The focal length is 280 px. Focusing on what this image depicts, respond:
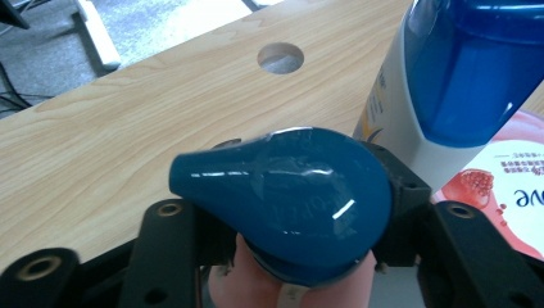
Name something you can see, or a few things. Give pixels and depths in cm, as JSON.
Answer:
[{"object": "dark blue cap", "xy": [282, 193], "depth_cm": 6.6}]

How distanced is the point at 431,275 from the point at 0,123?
1.164ft

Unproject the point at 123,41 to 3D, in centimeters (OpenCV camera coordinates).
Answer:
(-67.9, -51.5, 126.6)

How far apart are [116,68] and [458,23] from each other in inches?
53.61

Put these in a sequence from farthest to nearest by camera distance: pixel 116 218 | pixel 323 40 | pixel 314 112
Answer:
pixel 323 40 → pixel 314 112 → pixel 116 218

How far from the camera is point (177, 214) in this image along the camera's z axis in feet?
0.235

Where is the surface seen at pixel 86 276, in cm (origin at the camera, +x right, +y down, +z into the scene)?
(-4.2, 2.8, 6.2)

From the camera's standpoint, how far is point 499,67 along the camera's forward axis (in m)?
0.070

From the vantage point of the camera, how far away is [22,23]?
113.8 cm

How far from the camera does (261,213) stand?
67 mm

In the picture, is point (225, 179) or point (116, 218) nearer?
point (225, 179)

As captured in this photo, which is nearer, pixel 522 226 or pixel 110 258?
pixel 110 258

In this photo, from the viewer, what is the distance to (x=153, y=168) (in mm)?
233

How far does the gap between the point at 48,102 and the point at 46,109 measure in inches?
0.40

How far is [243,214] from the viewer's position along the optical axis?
0.226 feet

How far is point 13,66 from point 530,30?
1685mm

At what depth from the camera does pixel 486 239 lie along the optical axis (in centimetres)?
6.1

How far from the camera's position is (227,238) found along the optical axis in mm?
81
